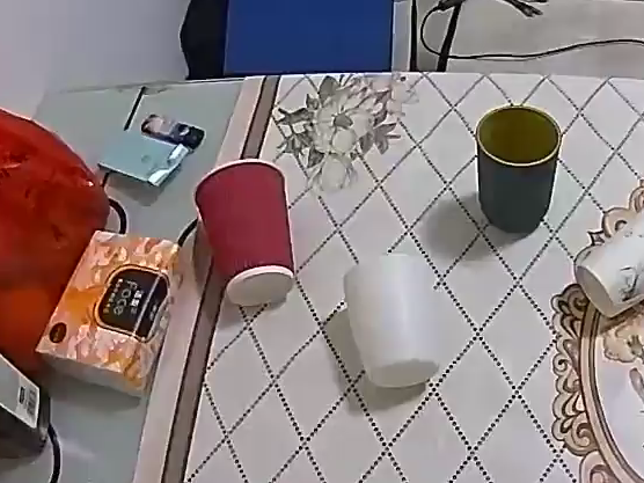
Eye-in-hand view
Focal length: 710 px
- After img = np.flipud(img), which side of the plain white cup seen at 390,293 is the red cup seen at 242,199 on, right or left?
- left
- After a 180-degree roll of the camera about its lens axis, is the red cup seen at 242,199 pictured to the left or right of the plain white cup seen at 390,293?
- right
